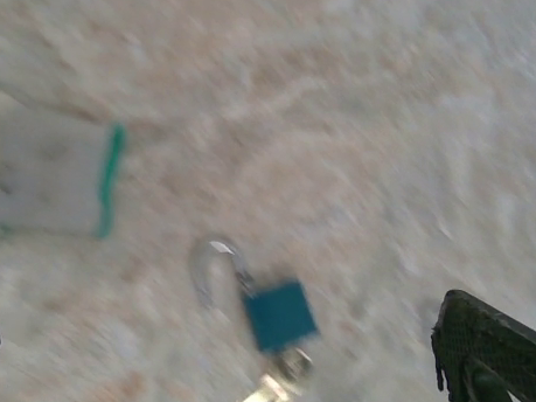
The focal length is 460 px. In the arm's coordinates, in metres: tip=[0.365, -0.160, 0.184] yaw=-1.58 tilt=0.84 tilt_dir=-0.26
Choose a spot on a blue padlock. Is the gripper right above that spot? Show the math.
Blue padlock: pixel (279, 314)
Where the gripper would land: (132, 319)
Offset right in the picture ≈ 0.083 m
Offset up in the picture ≈ 0.002 m
Picture right, in the arm's axes = (cos(yaw), sin(yaw)) = (cos(-1.58), sin(-1.58)) = (-0.009, -1.000)
Picture up, in the arm's axes = (-sin(yaw), cos(yaw)) = (1.000, -0.009)
Move = offset right × picture right + offset up × picture up = 0.083 × (-0.009, -1.000) + 0.002 × (1.000, -0.009) = (0.001, -0.083) m
Target = tip + move = (0.365, -0.160) + (0.001, -0.083) = (0.366, -0.243) m
Distance to move = √(0.001² + (-0.083)²) = 0.083 m
Lined up (within 0.02 m)? 0.083 ≥ 0.02, so no
